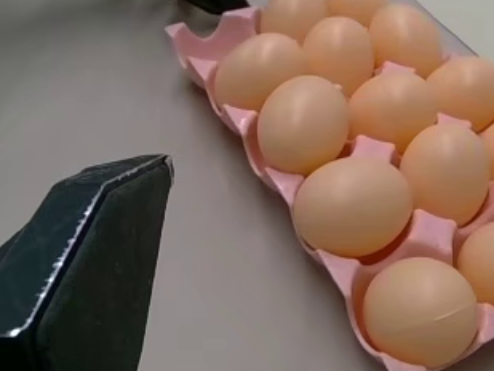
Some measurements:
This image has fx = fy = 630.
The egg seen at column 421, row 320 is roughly 1.6 inches across.
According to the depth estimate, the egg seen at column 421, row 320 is 8.4 inches from the camera.
